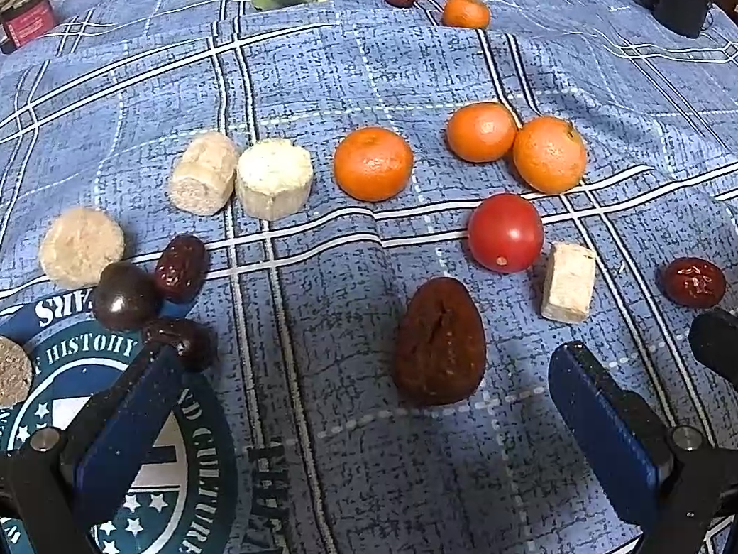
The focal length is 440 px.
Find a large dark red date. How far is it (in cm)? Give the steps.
Pixel: (438, 341)
Opposite edges: (394, 341), (485, 341)
Size in the image = 485 - 394 = 91 px
Real size: about 2.9 cm
Depth = focal length * real size / size in the image = 440 * 2.9 / 91 = 14.0 cm
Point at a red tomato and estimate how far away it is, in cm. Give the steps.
Pixel: (504, 232)
Opposite edges: (495, 273), (515, 194)
Size in the image = sqrt((515 - 495)^2 + (273 - 194)^2) = 81 px
Real size: about 3.1 cm
Depth = focal length * real size / size in the image = 440 * 3.1 / 81 = 16.8 cm
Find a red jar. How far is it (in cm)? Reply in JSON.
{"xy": [25, 18], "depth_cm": 29.8}
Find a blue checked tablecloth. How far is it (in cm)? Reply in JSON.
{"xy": [615, 78], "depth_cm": 24.7}
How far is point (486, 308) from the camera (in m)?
0.16
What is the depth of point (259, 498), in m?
0.12
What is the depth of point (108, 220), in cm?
15.7
